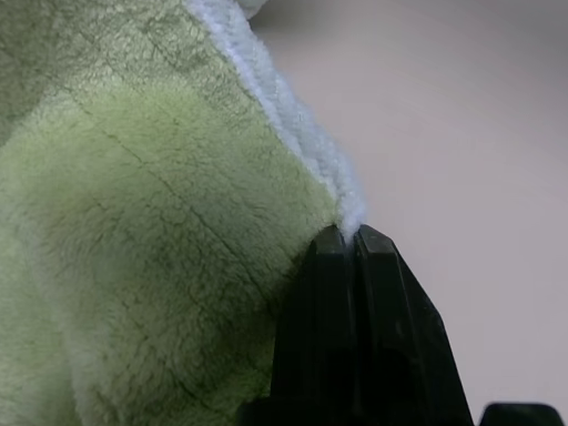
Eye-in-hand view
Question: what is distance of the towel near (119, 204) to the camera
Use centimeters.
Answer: 11.3

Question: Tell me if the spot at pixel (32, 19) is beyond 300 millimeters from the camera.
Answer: no

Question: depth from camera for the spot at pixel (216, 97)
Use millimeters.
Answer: 121

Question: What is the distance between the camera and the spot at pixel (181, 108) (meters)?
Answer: 0.120

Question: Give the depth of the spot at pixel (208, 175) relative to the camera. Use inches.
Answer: 4.3

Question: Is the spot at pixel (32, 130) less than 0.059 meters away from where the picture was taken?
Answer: no

